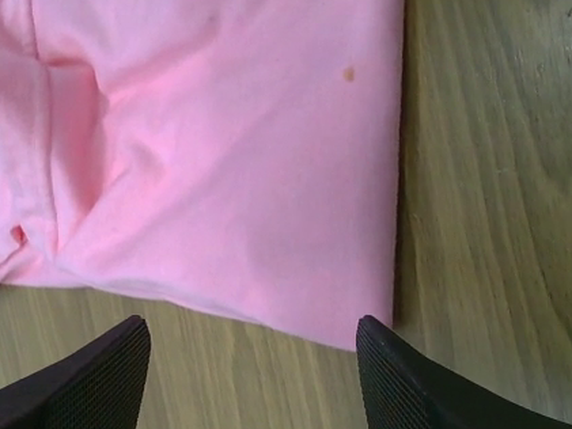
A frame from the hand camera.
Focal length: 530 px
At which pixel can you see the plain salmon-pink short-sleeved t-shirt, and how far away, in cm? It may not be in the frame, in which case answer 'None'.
<201, 132>, 22 cm

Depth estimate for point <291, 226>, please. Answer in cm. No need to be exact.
19 cm

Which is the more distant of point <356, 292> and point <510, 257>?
Point <356, 292>

